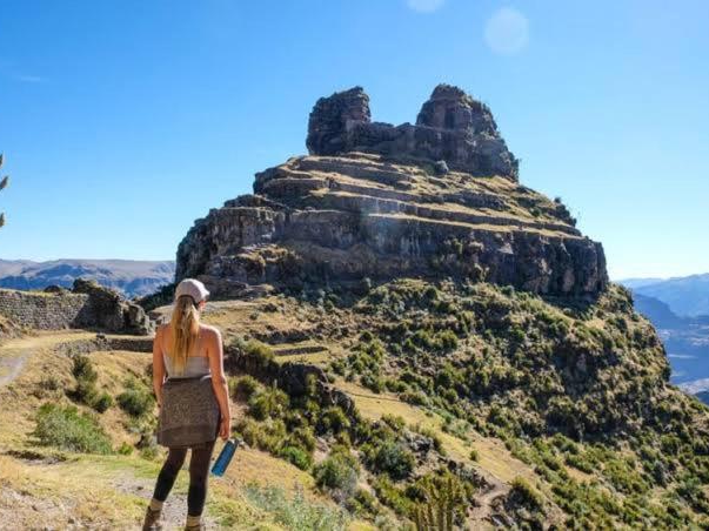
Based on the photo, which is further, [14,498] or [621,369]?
[621,369]

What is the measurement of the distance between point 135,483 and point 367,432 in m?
20.0

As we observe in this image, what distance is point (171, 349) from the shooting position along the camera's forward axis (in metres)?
5.74

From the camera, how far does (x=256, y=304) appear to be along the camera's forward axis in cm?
4516

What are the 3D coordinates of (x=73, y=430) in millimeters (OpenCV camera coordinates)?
(-6605, 3882, 13496)

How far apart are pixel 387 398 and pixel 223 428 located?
34.5m

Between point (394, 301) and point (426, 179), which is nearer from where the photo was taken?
point (394, 301)

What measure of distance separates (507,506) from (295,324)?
71.0ft

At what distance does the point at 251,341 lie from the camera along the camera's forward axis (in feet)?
111

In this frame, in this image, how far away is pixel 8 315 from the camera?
25.2 m

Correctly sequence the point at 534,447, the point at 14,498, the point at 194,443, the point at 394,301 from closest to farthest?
the point at 194,443, the point at 14,498, the point at 534,447, the point at 394,301

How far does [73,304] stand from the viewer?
28836 millimetres

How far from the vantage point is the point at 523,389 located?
5100 centimetres

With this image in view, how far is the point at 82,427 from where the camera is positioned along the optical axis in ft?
47.4

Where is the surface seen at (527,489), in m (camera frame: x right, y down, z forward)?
(9.04, 11.71, 30.42)

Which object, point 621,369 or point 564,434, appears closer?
point 564,434

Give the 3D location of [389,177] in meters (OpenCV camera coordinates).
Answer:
(4.35, -10.82, 71.52)

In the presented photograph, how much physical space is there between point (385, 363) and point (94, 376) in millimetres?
27799

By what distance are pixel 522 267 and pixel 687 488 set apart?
89.6 feet

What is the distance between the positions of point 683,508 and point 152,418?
4243 cm

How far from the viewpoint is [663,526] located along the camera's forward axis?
3922 cm

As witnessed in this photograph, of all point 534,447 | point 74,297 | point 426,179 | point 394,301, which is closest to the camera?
point 74,297

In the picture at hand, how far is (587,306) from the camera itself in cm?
7236
